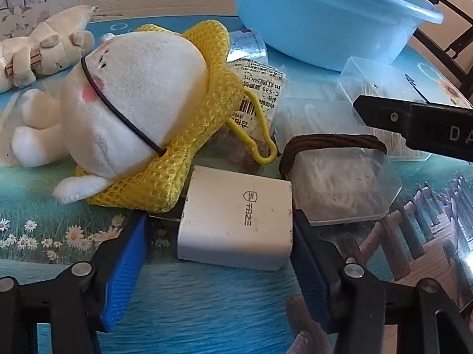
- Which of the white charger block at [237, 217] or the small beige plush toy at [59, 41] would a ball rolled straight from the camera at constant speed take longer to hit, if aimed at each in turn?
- The small beige plush toy
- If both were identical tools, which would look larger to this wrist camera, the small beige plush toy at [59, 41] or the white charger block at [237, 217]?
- The white charger block
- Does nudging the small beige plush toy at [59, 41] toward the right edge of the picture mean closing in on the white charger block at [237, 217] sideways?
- Yes
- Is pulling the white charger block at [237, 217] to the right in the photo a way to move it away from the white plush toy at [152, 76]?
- Yes
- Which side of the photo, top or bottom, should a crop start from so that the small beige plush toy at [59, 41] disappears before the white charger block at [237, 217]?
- Top
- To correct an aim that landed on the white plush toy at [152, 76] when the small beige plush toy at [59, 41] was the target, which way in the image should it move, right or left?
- Left
